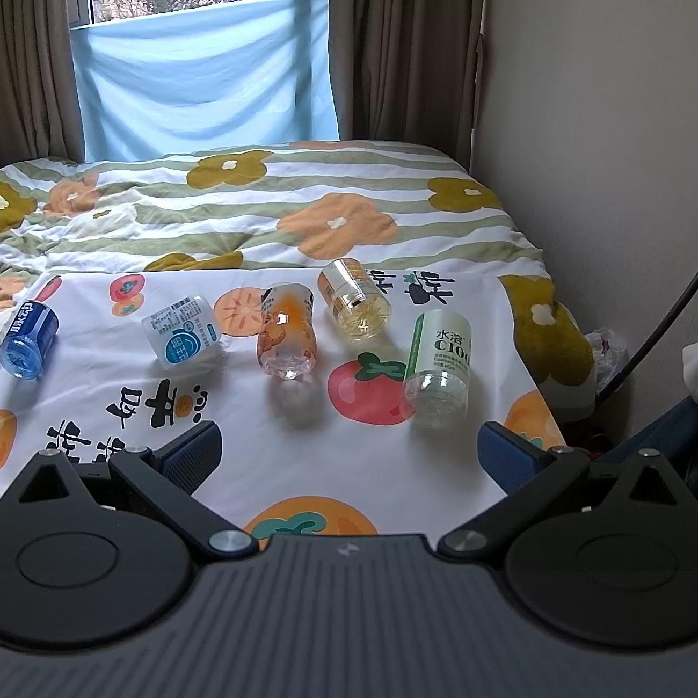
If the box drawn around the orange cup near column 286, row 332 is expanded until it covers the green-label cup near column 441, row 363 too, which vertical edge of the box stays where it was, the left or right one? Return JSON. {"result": "left"}
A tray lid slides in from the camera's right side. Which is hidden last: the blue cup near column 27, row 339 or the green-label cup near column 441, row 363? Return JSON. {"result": "the blue cup"}
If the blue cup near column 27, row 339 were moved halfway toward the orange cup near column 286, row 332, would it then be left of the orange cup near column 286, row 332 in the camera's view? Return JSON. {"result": "yes"}
